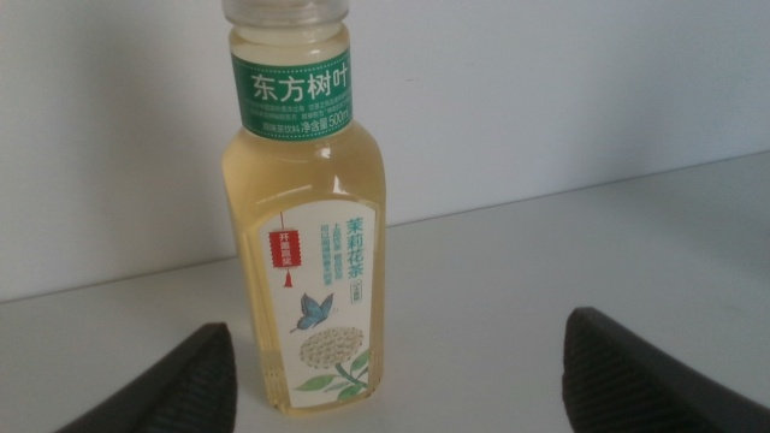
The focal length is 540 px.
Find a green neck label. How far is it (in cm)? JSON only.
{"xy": [295, 100], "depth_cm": 17.4}
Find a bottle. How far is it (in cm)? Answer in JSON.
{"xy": [303, 170], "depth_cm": 18.4}
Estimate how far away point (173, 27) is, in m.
0.263
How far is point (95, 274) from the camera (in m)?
0.333
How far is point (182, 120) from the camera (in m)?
0.291
